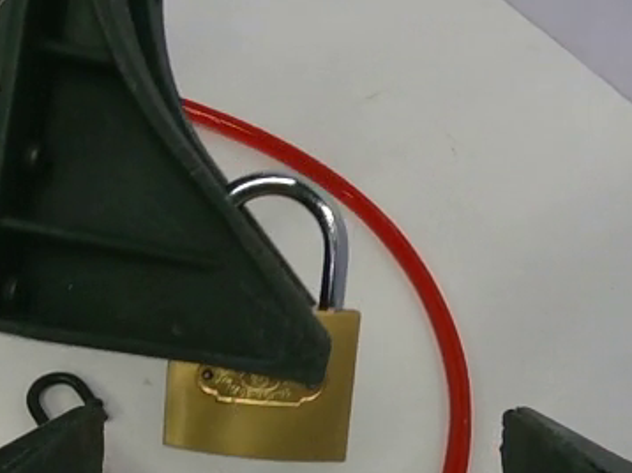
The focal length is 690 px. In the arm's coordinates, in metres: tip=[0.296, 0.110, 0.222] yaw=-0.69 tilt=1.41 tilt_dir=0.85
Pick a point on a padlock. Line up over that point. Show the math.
Padlock: at (267, 397)
Where the gripper would land: (285, 468)
Offset right in the picture ≈ -0.006 m
Offset up in the picture ≈ 0.014 m
Picture right, in the arm's axes = (cos(yaw), sin(yaw)) = (cos(-0.69), sin(-0.69)) = (0.771, -0.637)
Picture up, in the arm's axes = (-sin(yaw), cos(yaw)) = (0.637, 0.771)
Move = offset right · picture right + offset up · picture up = -0.006 · (0.771, -0.637) + 0.014 · (0.637, 0.771) = (0.004, 0.015) m
Goal = tip + move = (0.296, 0.110) + (0.004, 0.015) = (0.300, 0.125) m
Length of the move = √(0.004² + 0.015²) = 0.016 m
Lined up before moving (within 0.02 m)? 0.016 < 0.02, so yes
